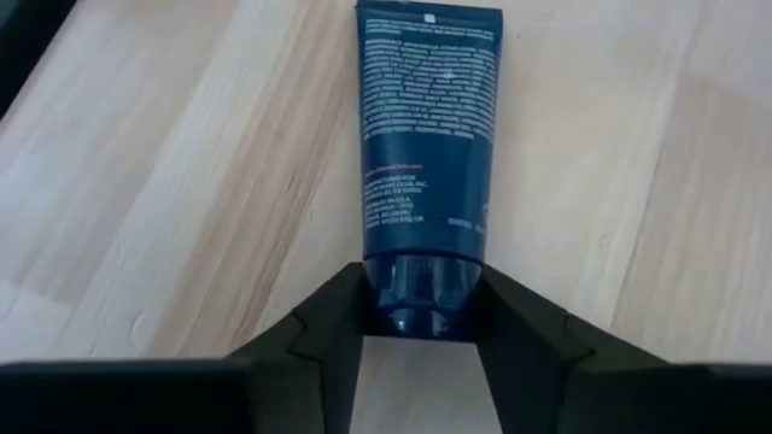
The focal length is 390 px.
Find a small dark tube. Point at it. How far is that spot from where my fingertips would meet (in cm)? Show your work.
Where the fingertips would meet: at (422, 281), depth ≈ 10.9 cm
Small dark tube: at (430, 44), depth ≈ 9.6 cm
Forward = object depth − fingertip depth = 9.6 − 10.9 = -1.3 cm
Right of the fingertips ≈ 0.1 cm
Down from the fingertips ≈ -6.0 cm
Distance = √(forward² + right² + down²) = √((-1.3)² + 0.1² + (-6.0)²) = 6.1 cm
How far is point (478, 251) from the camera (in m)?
0.092
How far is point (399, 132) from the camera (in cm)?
9.2
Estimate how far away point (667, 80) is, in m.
0.122
